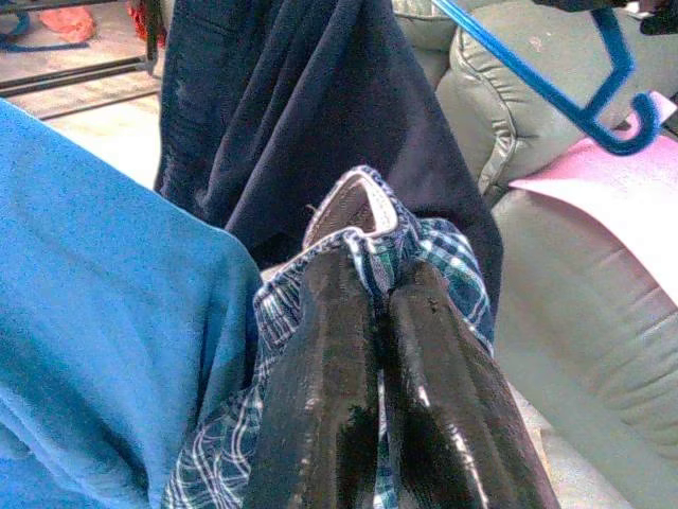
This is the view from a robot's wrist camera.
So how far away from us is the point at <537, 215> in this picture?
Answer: 586 millimeters
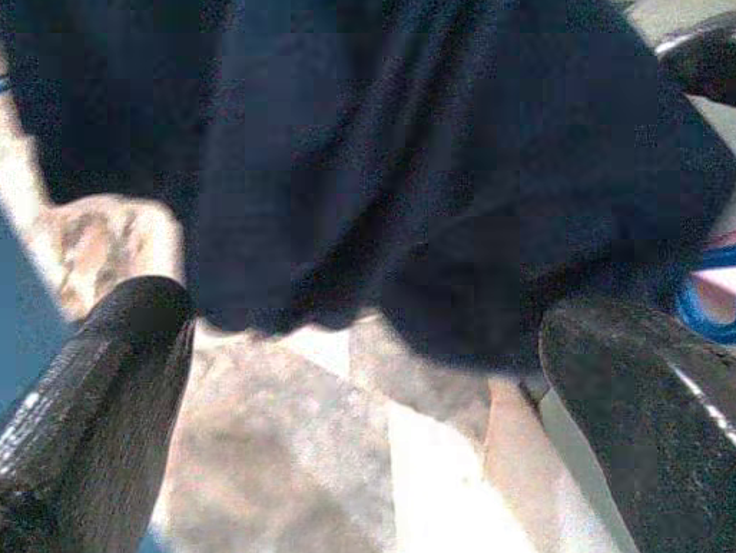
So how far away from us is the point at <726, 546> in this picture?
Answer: 63 millimeters
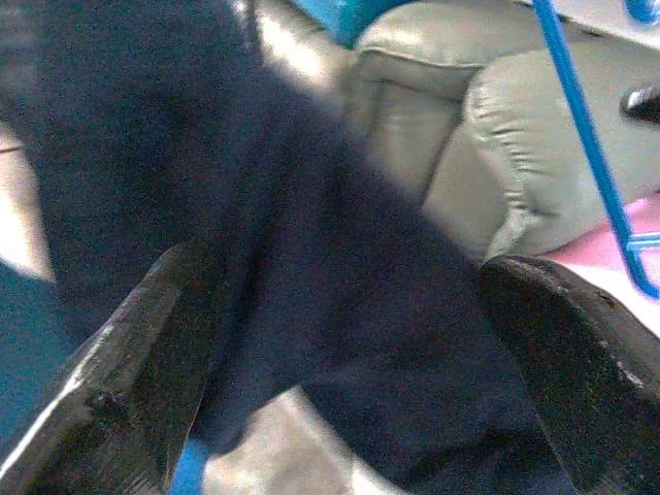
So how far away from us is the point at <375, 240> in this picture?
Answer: 99 millimeters
